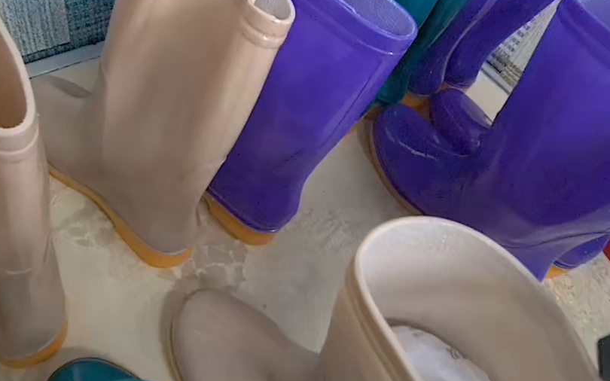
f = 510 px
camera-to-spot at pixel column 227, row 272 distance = 0.482m.
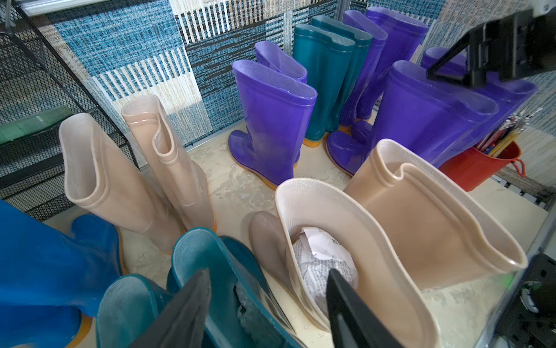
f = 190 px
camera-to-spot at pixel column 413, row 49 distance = 0.464m.
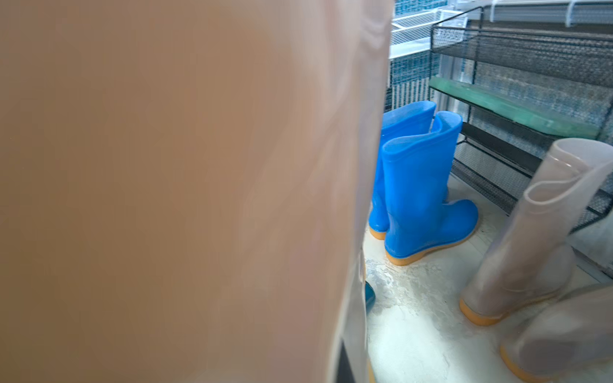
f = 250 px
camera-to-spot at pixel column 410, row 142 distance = 0.382m.
